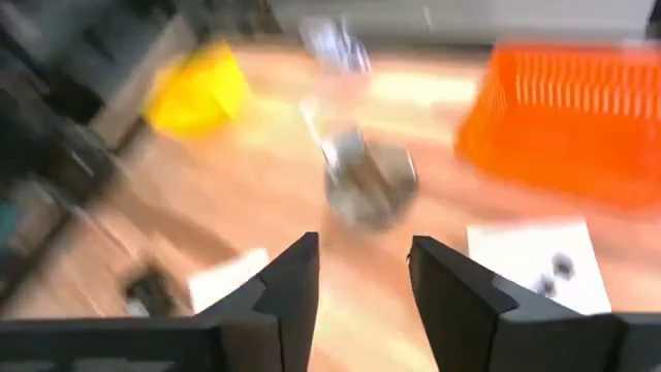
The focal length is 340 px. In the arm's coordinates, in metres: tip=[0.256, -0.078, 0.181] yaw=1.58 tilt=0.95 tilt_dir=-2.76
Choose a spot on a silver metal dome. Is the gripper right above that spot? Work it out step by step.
Silver metal dome: pixel (369, 185)
Spot straight below the gripper: (467, 317)
Offset right in the image ≈ -0.072 m
Offset up in the image ≈ 0.131 m
Image right, in the arm's axes = (cos(yaw), sin(yaw)) = (cos(1.58), sin(1.58)) = (-0.009, 1.000)
Image up, in the arm's axes = (-sin(yaw), cos(yaw)) = (-1.000, -0.009)
Move = offset right × image right + offset up × image up = -0.072 × (-0.009, 1.000) + 0.131 × (-1.000, -0.009) = (-0.130, -0.073) m
Goal = tip + move = (0.256, -0.078) + (-0.130, -0.073) = (0.126, -0.151) m
Length of the move = √((-0.130)² + (-0.073)²) = 0.149 m
Lined up (within 0.02 m)? 0.149 ≥ 0.02, so no
